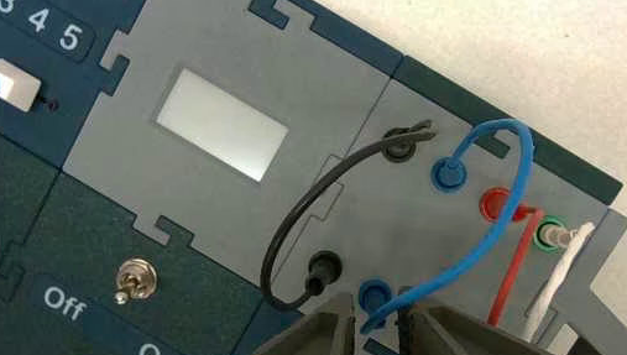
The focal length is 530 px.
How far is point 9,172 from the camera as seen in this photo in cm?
22.5

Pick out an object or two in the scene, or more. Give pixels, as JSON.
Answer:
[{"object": "blue wire", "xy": [518, 197]}]

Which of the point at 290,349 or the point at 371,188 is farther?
the point at 371,188

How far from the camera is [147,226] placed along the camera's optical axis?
0.716ft

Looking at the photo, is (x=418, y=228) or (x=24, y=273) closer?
(x=418, y=228)

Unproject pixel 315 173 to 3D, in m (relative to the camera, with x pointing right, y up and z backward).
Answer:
(0.001, 0.001, -0.209)

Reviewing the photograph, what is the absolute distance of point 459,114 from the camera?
7.92 inches

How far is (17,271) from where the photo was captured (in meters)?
0.23

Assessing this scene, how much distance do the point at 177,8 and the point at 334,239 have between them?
11.0cm

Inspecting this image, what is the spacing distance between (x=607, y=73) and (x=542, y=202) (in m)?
0.12

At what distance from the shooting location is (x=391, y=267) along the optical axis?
20.6 centimetres

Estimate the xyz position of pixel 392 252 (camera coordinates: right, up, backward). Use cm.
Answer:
(3.2, -3.0, -20.6)

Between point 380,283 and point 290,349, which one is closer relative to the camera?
point 290,349

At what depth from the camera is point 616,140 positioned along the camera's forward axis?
274 millimetres

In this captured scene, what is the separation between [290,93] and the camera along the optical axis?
8.26 inches

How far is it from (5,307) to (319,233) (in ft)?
0.46

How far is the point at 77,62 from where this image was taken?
219 millimetres

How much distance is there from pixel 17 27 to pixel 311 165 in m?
0.13
